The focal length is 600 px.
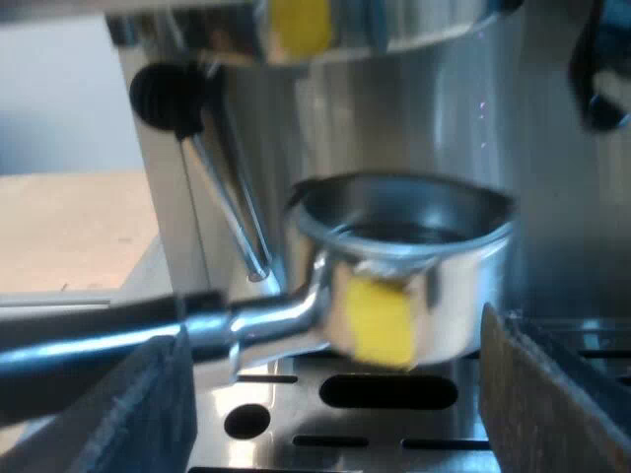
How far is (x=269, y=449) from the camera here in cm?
22.6

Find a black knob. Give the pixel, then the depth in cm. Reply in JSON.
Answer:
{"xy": [170, 97], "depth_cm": 22.6}

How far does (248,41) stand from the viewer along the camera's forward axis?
0.132 metres

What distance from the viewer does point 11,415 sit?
147 millimetres

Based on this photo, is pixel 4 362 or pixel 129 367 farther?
pixel 4 362

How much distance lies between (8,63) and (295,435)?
865mm

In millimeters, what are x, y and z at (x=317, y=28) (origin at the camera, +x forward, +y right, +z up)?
(125, -1, 45)

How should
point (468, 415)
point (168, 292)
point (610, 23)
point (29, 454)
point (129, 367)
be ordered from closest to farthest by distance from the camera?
point (29, 454) → point (129, 367) → point (610, 23) → point (468, 415) → point (168, 292)

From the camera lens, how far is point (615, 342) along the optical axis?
25.3 centimetres

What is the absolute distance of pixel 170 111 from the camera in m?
0.227

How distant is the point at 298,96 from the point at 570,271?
5.38 inches

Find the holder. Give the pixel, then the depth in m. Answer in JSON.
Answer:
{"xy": [415, 267], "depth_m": 0.142}

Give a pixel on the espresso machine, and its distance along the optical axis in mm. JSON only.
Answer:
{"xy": [474, 119], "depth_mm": 236}

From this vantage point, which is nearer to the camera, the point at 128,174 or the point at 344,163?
the point at 344,163

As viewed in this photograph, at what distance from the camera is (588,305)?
10.44 inches

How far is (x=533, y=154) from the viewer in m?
0.239

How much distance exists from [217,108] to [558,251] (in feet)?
0.503

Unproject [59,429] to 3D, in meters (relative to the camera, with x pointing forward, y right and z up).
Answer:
(0.078, -0.034, -0.024)

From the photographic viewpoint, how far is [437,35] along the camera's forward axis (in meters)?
0.134

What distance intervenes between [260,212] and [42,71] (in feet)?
2.569
